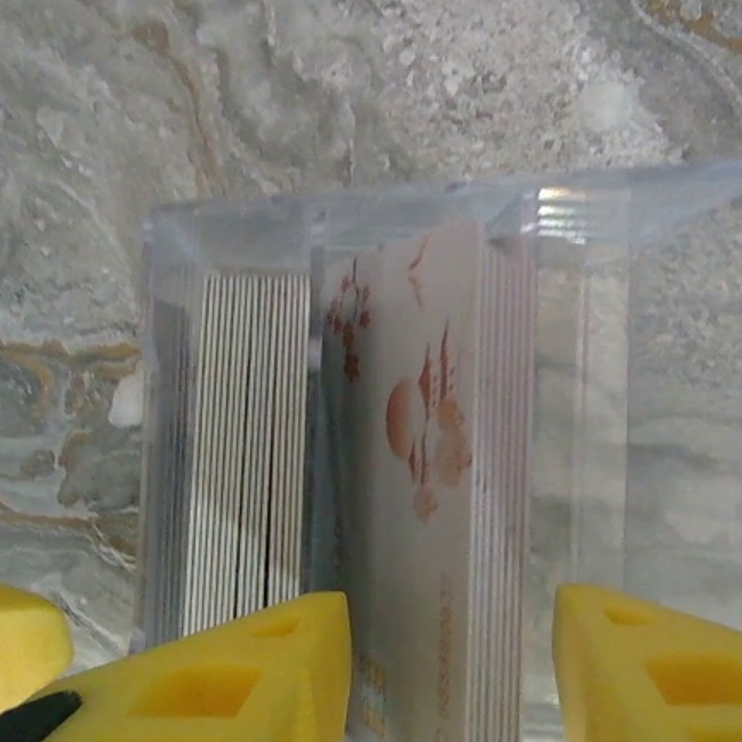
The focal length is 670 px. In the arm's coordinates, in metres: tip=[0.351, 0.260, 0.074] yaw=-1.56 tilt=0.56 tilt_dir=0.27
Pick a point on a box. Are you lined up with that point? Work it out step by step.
Box: at (669, 268)
Spot straight below the gripper: (451, 620)
Gap right in the image ≈ 0.042 m
Gap up in the image ≈ 0.061 m
Image right, in the arm's axes = (cos(yaw), sin(yaw)) = (cos(-1.56), sin(-1.56)) = (0.011, -1.000)
Image up, in the arm's axes = (-sin(yaw), cos(yaw)) = (1.000, 0.011)
Move = gap right × image right + gap up × image up = 0.042 × (0.011, -1.000) + 0.061 × (1.000, 0.011) = (0.061, -0.041) m
New position = tip + move = (0.351, 0.260) + (0.061, -0.041) = (0.412, 0.219) m
Length of the move = √(0.061² + (-0.041)²) = 0.073 m
Lined up (within 0.02 m)? 0.073 ≥ 0.02, so no
